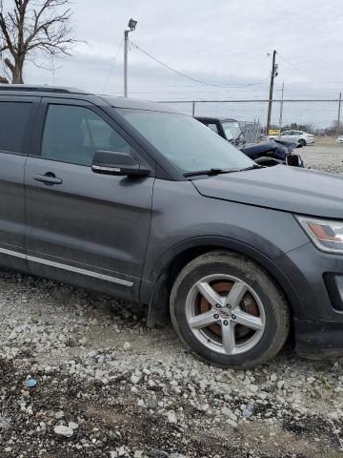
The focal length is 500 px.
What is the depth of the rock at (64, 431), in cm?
264.6
